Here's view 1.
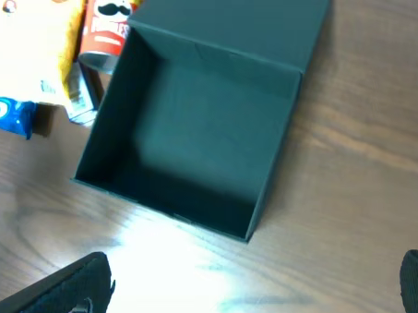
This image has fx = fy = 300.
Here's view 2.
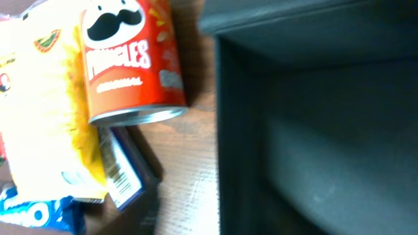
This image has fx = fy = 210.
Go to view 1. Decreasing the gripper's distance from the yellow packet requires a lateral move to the left.
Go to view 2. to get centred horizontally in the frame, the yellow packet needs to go right.
